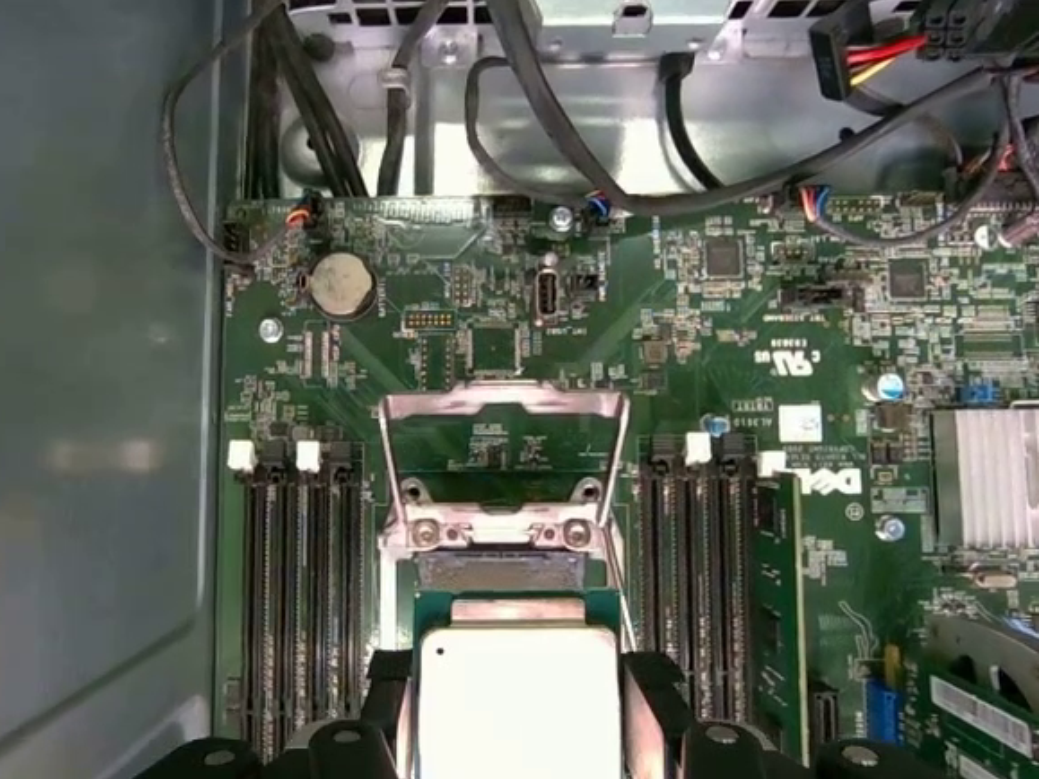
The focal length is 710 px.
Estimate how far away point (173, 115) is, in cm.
19.7
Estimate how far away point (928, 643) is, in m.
0.193
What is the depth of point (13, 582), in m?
0.133
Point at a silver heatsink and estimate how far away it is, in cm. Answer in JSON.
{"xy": [986, 447], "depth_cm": 21.1}
